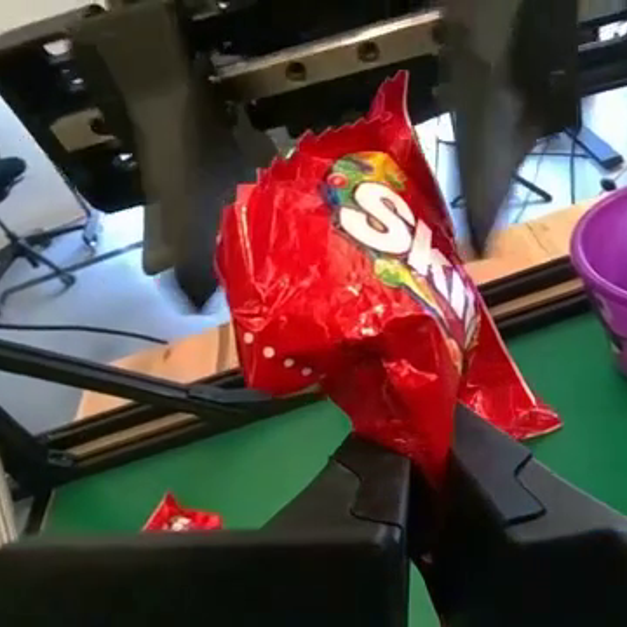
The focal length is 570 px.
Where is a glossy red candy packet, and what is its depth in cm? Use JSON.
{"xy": [361, 319], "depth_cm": 7.9}
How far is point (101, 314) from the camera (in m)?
2.44
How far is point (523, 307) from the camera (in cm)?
58.3
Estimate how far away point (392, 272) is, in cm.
8.4
